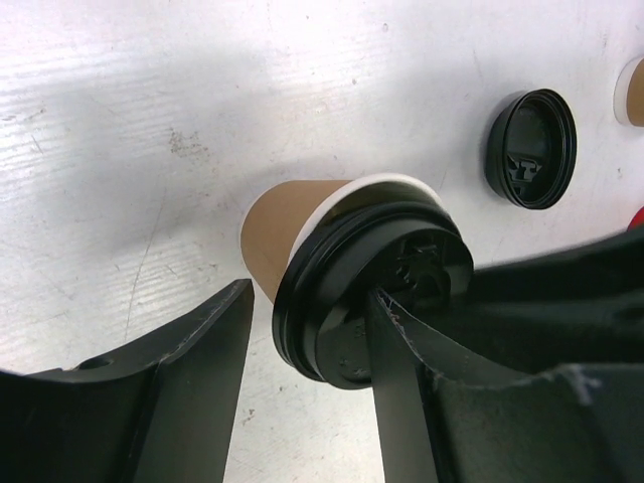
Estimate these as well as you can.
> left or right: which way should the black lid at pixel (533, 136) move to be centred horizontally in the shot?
left
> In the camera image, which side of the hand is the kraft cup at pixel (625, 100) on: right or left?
right
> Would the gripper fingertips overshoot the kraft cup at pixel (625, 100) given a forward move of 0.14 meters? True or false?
False.
